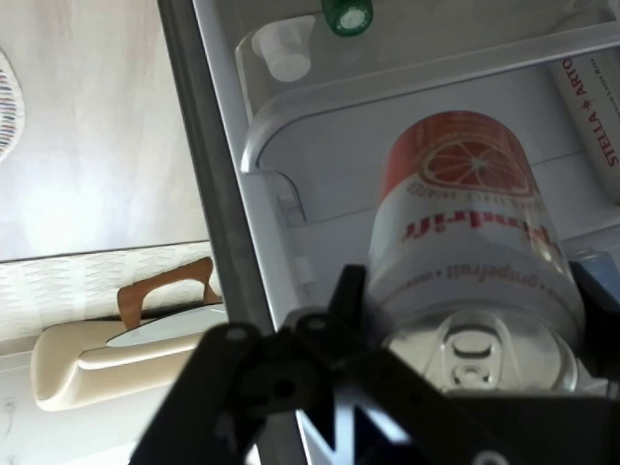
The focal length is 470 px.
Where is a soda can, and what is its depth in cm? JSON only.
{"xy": [475, 307], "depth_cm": 12.6}
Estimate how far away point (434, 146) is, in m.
0.178
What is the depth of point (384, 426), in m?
0.086
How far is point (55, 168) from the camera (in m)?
1.836
